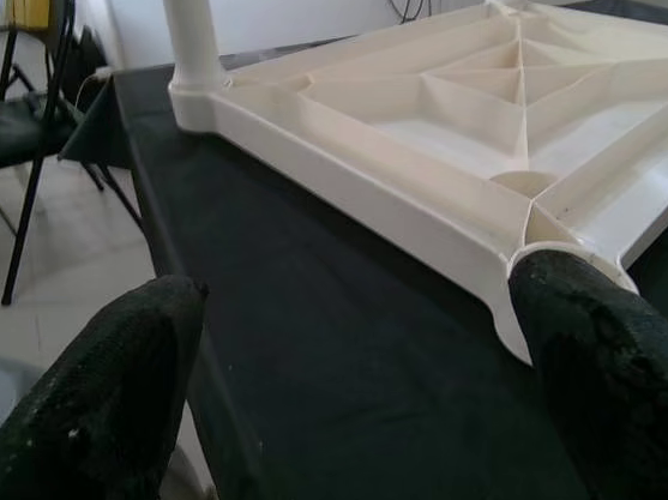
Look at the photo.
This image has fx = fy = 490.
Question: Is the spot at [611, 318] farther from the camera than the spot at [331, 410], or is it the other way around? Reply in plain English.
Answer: The spot at [331, 410] lies farther out.

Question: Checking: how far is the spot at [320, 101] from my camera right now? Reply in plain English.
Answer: Approximately 381 millimeters.

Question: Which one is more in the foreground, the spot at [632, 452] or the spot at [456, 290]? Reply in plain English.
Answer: The spot at [632, 452] is closer.

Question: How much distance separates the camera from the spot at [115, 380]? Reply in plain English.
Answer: Roughly 67 millimeters.

